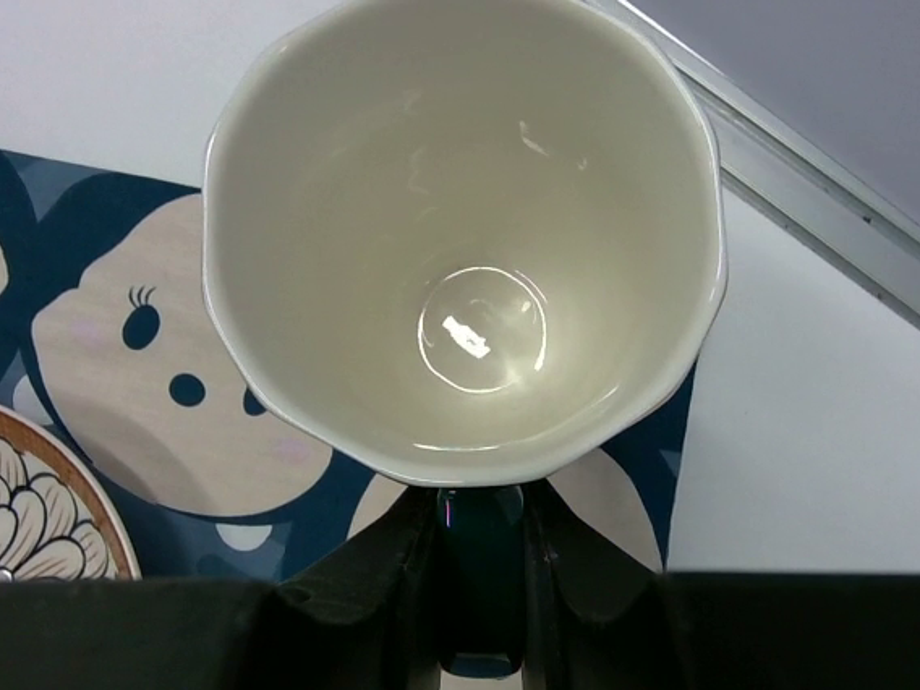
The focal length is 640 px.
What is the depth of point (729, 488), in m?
0.249
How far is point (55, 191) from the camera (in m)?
0.277
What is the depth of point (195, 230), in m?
0.272
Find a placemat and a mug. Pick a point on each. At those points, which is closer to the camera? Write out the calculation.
Placemat: at (91, 339), depth ≈ 26.2 cm
Mug: at (465, 263), depth ≈ 13.9 cm
Depths: 13.9 < 26.2
Closer: mug
